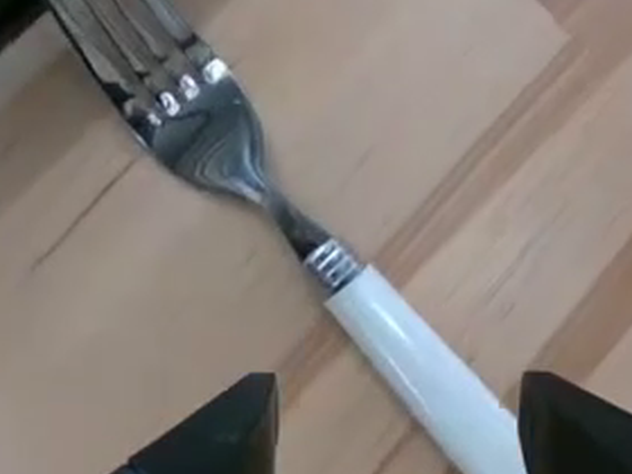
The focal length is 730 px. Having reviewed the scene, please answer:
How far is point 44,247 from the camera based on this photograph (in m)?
0.147

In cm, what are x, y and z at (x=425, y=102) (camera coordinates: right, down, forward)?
(2.3, -2.8, 15.7)

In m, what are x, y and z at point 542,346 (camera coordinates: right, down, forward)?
(0.048, 0.023, 0.153)

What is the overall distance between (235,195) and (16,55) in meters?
0.052

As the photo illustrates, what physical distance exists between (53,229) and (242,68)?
0.050m

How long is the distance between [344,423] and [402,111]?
0.066m

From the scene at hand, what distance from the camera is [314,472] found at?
0.481 feet

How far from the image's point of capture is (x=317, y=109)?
15.5 cm

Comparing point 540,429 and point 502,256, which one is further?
point 502,256

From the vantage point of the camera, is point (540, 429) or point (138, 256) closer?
point (540, 429)

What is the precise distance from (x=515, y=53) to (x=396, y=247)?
50mm

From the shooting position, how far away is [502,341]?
0.153 m

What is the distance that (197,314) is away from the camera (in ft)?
0.486

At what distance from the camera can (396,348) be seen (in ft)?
0.484

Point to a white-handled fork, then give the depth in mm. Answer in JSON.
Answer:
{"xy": [393, 353], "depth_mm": 148}

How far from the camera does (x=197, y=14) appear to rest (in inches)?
6.09

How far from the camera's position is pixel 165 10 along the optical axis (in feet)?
0.498
